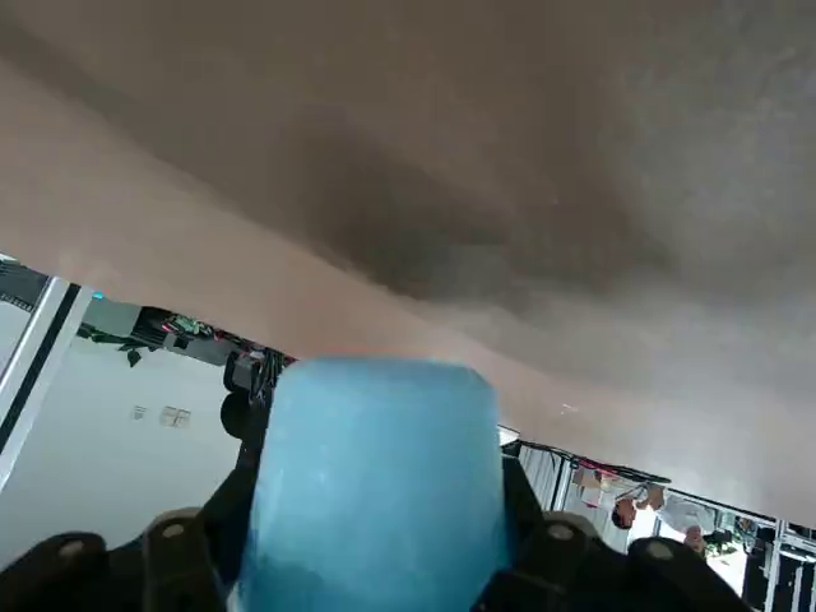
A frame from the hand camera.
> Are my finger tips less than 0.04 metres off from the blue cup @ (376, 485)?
no
